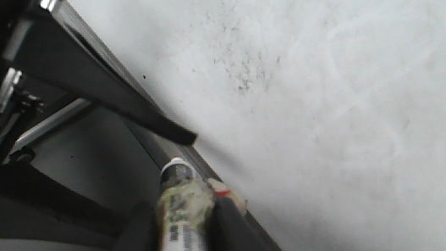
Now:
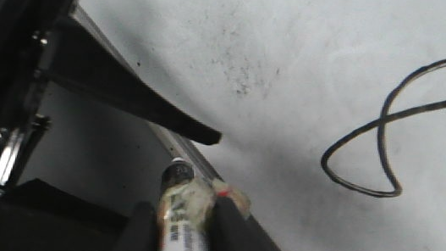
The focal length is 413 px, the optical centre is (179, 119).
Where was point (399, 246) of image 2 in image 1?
[420, 237]
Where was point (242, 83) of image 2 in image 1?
[244, 78]
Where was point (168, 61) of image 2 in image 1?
[172, 68]
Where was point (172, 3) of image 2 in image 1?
[175, 10]
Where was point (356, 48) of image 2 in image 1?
[355, 21]
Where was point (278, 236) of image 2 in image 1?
[287, 244]
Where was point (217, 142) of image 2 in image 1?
moved
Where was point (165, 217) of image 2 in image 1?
on the gripper
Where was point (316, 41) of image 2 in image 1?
[314, 21]
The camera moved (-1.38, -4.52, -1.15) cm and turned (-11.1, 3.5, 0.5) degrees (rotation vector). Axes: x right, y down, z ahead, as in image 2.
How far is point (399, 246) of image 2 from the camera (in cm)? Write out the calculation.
Same point in image 1: (420, 237)
Lens distortion: small
Corrected for the turn = (420, 237) rotated by (11.1, -3.5, -0.5) degrees = (380, 150)
Parallax in y = 150 - 246 = -96 px
Pixels from centre = 150 - 119 = 31 px
Depth = (focal length * move down - pixels from centre * move ahead) / parallax = (413 * (-4.52) - 31 * (-1.15)) / (-96) = (-1866.76 - (-35.65)) / (-96) = -1831.11 / (-96) = 19.1 cm
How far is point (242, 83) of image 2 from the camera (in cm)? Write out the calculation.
Same point in image 1: (244, 78)
Lens distortion: small
Corrected for the turn = (244, 78) rotated by (11.1, -3.5, -0.5) degrees = (220, -5)
Parallax in y = -5 - 83 = -88 px
Pixels from centre = -5 - 119 = -124 px
Depth = (focal length * move down - pixels from centre * move ahead) / parallax = (413 * (-4.52) - (-124) * (-1.15)) / (-88) = (-1866.76 - 142.6) / (-88) = -2009.36 / (-88) = 22.8 cm
